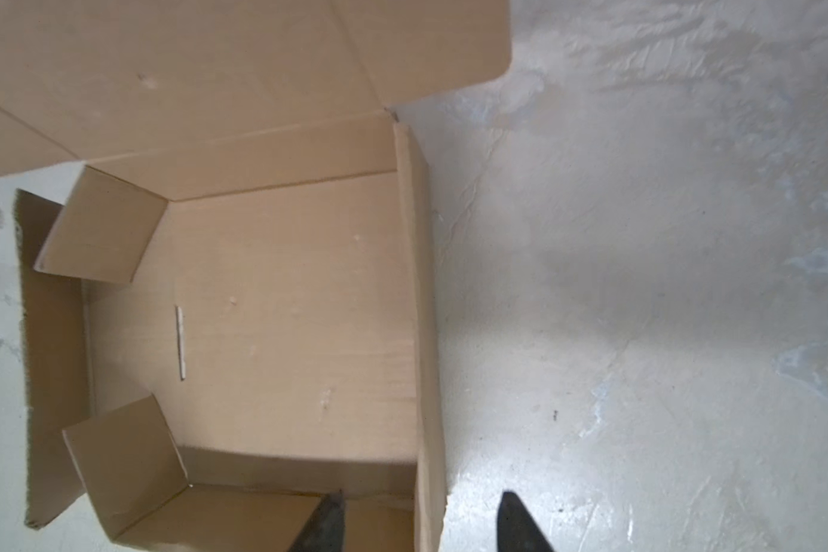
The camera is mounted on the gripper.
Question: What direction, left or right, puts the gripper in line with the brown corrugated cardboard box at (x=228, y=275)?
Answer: left

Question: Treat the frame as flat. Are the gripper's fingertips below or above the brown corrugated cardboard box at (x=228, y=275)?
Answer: below

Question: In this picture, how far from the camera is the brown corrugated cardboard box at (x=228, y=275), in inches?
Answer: roughly 8.7 inches

